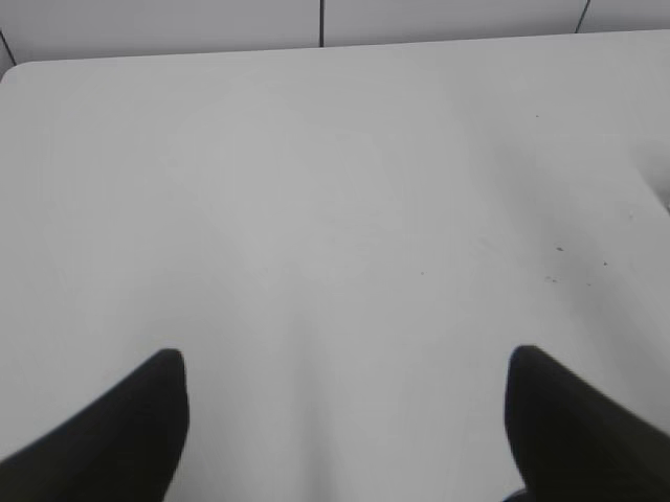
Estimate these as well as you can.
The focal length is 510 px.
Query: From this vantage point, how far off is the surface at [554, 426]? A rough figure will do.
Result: about 4 inches
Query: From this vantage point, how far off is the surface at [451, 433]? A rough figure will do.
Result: about 14 inches
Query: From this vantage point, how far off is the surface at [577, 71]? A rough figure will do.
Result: about 27 inches
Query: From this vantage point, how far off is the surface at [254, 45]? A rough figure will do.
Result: about 27 inches
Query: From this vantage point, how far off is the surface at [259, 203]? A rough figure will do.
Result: about 20 inches
